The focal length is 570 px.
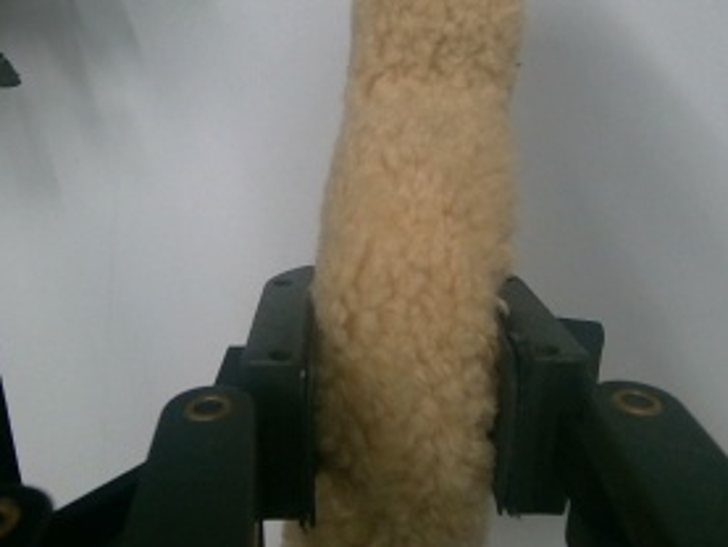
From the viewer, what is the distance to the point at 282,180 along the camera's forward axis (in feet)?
0.761

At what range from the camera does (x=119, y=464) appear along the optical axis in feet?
0.712

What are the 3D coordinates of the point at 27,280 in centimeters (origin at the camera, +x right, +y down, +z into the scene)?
(-14.9, 0.3, 24.5)

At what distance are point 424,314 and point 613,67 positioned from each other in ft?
0.582

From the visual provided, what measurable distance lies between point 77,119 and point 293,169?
0.113 m

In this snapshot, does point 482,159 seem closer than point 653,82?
Yes

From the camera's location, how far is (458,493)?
0.082 metres

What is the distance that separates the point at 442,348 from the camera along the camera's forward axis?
0.275 feet

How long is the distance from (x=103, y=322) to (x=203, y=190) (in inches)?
2.70

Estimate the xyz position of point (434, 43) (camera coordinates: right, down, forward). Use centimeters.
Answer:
(1.2, -3.9, 9.8)

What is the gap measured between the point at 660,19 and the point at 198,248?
0.199 metres

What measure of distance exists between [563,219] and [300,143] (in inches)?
4.20

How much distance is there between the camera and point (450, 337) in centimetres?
8.4

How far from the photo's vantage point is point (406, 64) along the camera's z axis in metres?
0.098

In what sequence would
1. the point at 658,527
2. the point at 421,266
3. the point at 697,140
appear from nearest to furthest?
the point at 658,527 → the point at 421,266 → the point at 697,140

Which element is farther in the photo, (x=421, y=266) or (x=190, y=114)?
(x=190, y=114)

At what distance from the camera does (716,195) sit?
0.199 metres

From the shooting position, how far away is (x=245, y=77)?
24.8 cm

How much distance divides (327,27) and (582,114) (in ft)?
0.366

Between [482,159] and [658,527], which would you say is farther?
[482,159]

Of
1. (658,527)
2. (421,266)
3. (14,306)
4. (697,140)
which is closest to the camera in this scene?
(658,527)

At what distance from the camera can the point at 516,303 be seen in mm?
90

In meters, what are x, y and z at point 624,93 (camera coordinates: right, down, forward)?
(0.095, -0.066, 0.214)
